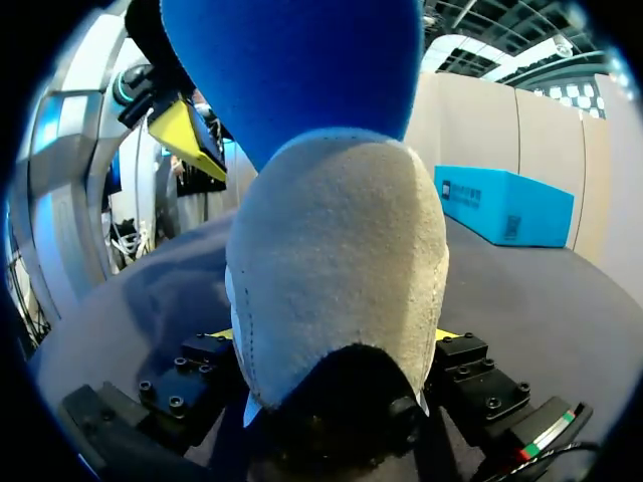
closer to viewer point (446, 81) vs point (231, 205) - point (446, 81)
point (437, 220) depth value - 0.06 m
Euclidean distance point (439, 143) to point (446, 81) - 0.63 m
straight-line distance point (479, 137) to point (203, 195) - 2.25 m
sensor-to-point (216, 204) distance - 1.37 m
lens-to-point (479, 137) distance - 1.33 m
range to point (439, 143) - 1.51 m
